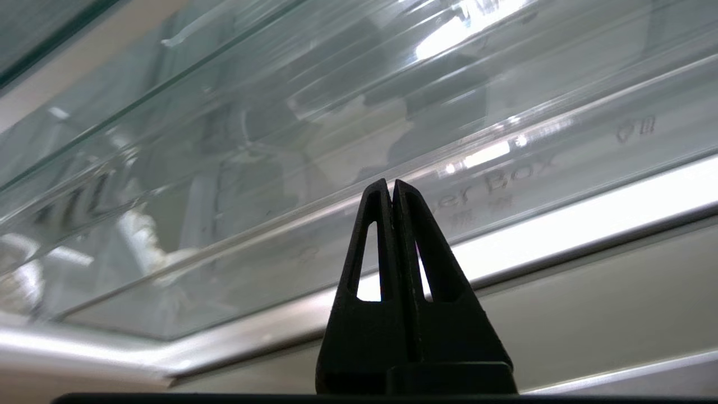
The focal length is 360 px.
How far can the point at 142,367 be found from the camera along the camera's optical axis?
0.973 ft

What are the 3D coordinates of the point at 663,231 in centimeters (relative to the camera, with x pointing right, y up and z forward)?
(17.7, -1.7, 21.0)

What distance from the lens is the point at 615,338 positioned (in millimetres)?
193

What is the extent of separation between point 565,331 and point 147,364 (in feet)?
1.011

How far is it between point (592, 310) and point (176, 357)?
0.980 ft

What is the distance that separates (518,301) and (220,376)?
236mm

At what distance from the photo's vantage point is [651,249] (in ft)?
0.682

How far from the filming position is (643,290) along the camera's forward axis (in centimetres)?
19.9

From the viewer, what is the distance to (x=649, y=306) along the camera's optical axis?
19.4cm

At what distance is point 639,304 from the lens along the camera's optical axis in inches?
7.73

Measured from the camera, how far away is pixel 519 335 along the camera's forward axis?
0.704 ft

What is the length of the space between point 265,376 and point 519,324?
0.612ft

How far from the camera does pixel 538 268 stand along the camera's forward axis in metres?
0.228

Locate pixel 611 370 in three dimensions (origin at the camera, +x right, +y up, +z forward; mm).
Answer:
(131, -87, 187)

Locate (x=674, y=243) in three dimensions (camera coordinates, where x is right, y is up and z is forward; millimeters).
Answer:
(179, -23, 204)

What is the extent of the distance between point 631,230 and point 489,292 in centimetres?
8.8

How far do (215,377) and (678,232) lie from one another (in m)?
0.337

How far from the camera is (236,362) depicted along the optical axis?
0.978 ft
